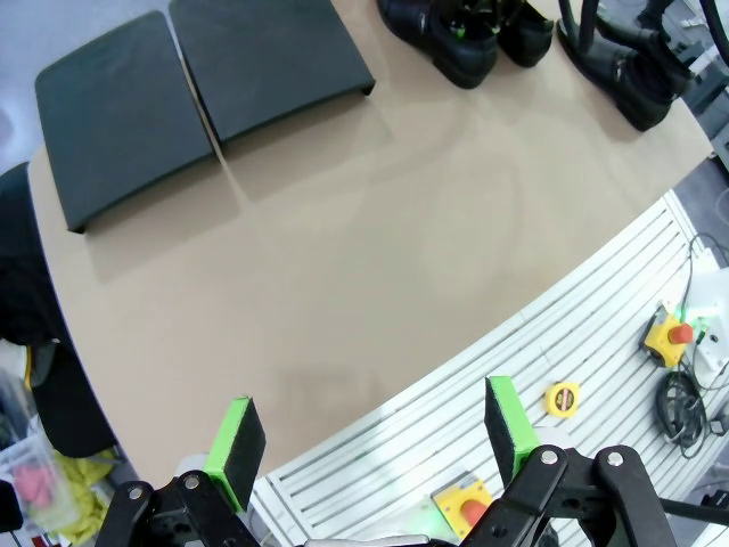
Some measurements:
Q: If you stretched a string from the spot at pixel column 432, row 41 straight to the spot at pixel column 142, row 228, how long would it be in inches? Return JSON.
A: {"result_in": 19.2}
Q: What depth does the camera see the spot at pixel column 320, row 410 at in inches? Return JSON.
A: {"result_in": 18.5}
Q: I need to know if the spot at pixel column 142, row 228 is closer than 7.9in to the camera. Return JSON.
A: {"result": false}
Q: Tell me how far into the scene the spot at pixel column 432, row 41 sits, measured from the camera. Use inches. Return JSON.
A: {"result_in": 21.3}
Q: Estimate, in the real 3D scene, the distance from the spot at pixel column 320, row 410 to the spot at pixel column 99, row 197. Use inches. Return JSON.
A: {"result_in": 14.7}
